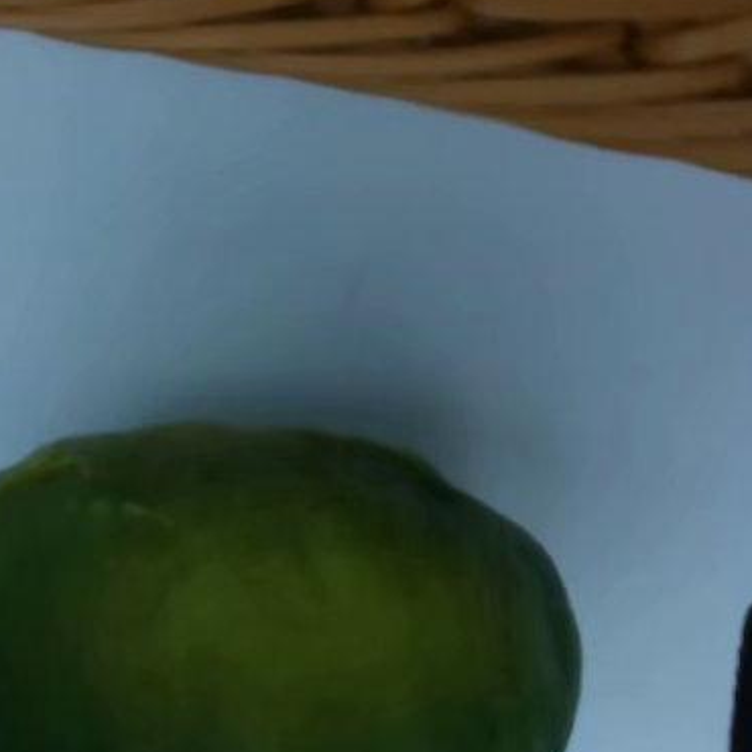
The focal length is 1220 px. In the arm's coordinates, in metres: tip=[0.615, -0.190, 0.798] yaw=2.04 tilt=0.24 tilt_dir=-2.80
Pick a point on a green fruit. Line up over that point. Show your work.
Green fruit: at (220, 643)
Where the gripper would land: (243, 632)
Error right in the picture ≈ -0.003 m
Error up in the picture ≈ -0.001 m
Picture right, in the arm's axes = (cos(yaw), sin(yaw)) = (cos(2.04), sin(2.04)) = (-0.452, 0.892)
Picture up, in the arm's axes = (-sin(yaw), cos(yaw)) = (-0.892, -0.452)
Move = error right · picture right + error up · picture up = -0.003 · (-0.452, 0.892) + (-0.001) · (-0.892, -0.452) = (0.002, -0.002) m
Goal = tip + move = (0.615, -0.190) + (0.002, -0.002) = (0.617, -0.192) m
Length of the move = √(0.002² + (-0.002)²) = 0.003 m
Lined up before moving (within 0.02 m)? 0.003 < 0.02, so yes
